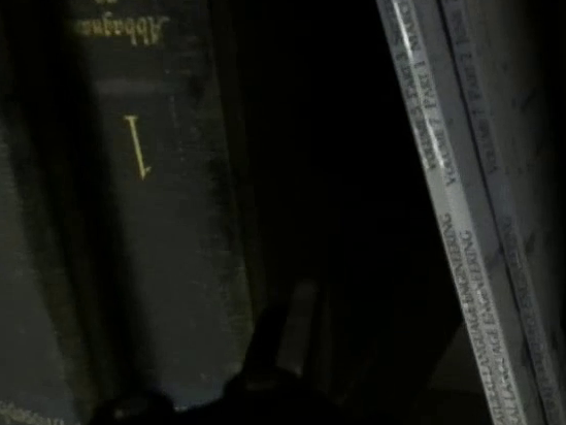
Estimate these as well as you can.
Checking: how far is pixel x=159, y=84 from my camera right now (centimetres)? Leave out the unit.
16.6

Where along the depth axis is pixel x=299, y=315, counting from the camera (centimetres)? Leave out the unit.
13.2

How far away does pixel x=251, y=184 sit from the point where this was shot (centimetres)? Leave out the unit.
17.6

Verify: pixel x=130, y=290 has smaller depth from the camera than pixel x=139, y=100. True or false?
false

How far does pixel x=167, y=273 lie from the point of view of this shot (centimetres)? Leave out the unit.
18.8

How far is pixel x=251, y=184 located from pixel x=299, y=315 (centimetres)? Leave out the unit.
5.2

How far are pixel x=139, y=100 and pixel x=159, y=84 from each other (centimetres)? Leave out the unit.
0.7

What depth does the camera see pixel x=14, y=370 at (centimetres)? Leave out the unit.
20.8

